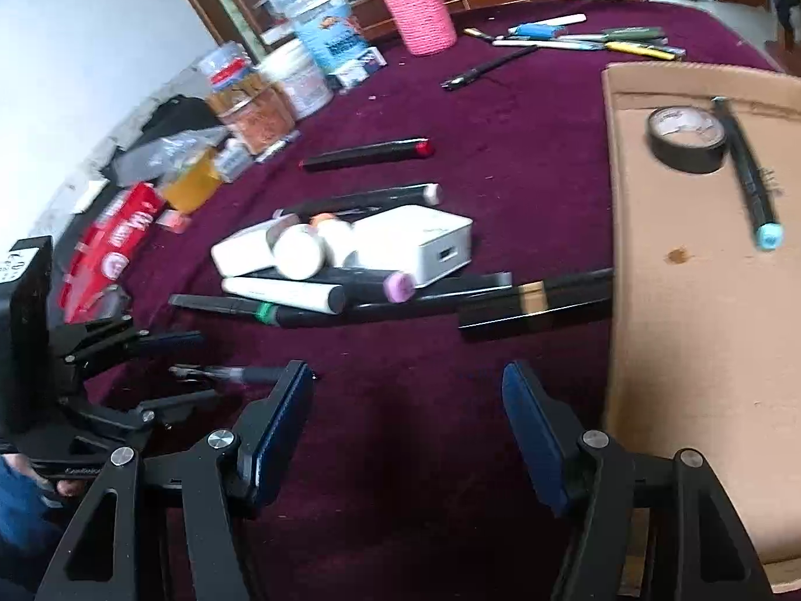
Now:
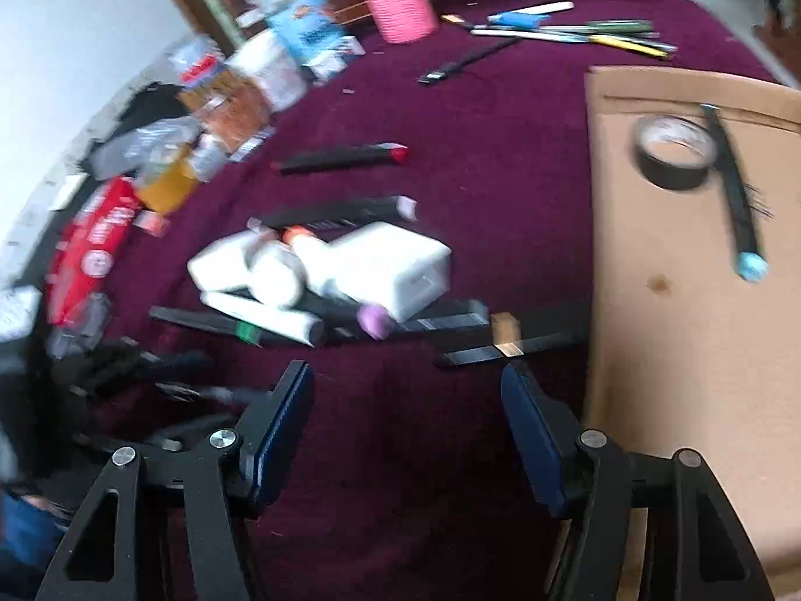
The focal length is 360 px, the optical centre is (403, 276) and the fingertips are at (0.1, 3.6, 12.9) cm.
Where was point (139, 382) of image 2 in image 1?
[138, 356]
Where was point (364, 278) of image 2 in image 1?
[387, 250]
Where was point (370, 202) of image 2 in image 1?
[395, 190]
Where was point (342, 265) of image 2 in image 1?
[365, 239]
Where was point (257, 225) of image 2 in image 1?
[282, 214]
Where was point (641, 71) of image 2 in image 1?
[651, 65]
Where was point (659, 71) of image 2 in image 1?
[669, 66]
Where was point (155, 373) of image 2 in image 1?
[158, 348]
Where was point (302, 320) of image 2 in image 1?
[325, 290]
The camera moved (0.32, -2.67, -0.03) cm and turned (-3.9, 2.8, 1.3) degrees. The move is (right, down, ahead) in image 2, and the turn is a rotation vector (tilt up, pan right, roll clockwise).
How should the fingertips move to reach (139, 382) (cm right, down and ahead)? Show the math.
Match in image 1: (138, 356)
Lens distortion: too large to triangulate
Estimated depth: about 18.8 cm
Right of the camera: about -17.9 cm
Down from the camera: about 7.2 cm
Offset = (right, down, depth) - fingertips = (-17.9, 7.2, 18.8) - (0.1, 3.6, 12.9) = (-18.0, 3.6, 5.9) cm
Between the fingers? no
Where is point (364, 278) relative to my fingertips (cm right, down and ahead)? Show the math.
Match in image 1: (387, 250)
Lens distortion: small
With the camera's turn undone = (387, 250) rotated by (3.9, -2.8, -1.3) degrees = (368, 226)
Parallax in y = 226 - 278 = -52 px
Pixels from centre = 226 - 276 = -50 px
Depth = (focal length * move down - pixels from centre * move ahead) / parallax = (360 * (-2.67) - (-50) * (-0.03)) / (-52) = (-961.2 - 1.5) / (-52) = -962.7 / (-52) = 18.5 cm
Right of the camera = (x - centre x) * depth / focal length = (364 - 403) * 18.5 / 360 = -2.0 cm
Down from the camera = (y - centre y) * depth / focal length = (278 - 276) * 18.5 / 360 = 0.1 cm
Offset = (right, down, depth) - fingertips = (-2.0, 0.1, 18.5) - (0.1, 3.6, 12.9) = (-2.1, -3.5, 5.6) cm
Between the fingers? no
